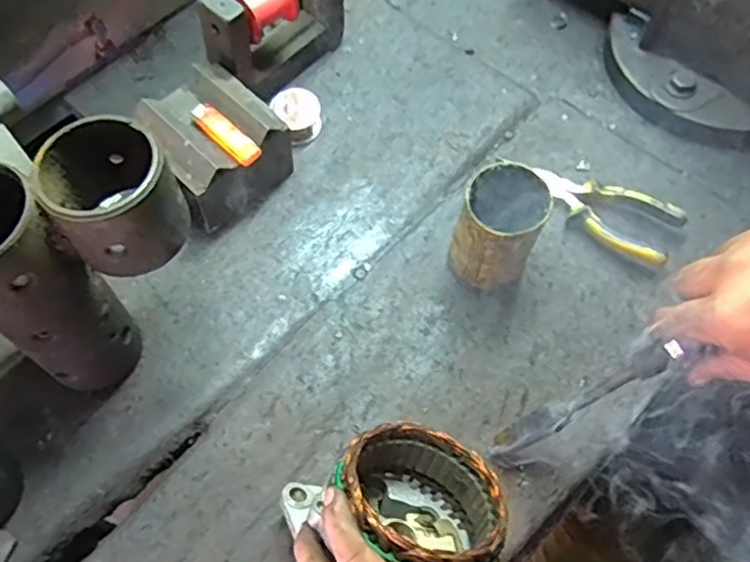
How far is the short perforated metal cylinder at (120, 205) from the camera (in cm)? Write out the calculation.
Endpoints: (65, 126), (162, 266)
Actual size ~ 12.2 cm
Apparent size = sqrt((162 - 65)**2 + (266 - 126)**2) = 170 px
Focal length ~ 640 px
Distance = focal length * actual size / apparent size = 640 * 12.2 / 170 = 45.9 cm
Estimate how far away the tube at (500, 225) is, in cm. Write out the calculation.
Endpoints: (526, 165), (469, 287)
Actual size ~ 12.6 cm
Apparent size = sqrt((526 - 469)**2 + (287 - 165)**2) = 135 px
Distance = focal length * actual size / apparent size = 640 * 12.6 / 135 = 59.7 cm
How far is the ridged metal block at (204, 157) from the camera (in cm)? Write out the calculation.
Endpoints: (142, 99), (229, 226)
Actual size ~ 16.0 cm
Apparent size = sqrt((229 - 142)**2 + (226 - 99)**2) = 154 px
Distance = focal length * actual size / apparent size = 640 * 16.0 / 154 = 66.5 cm
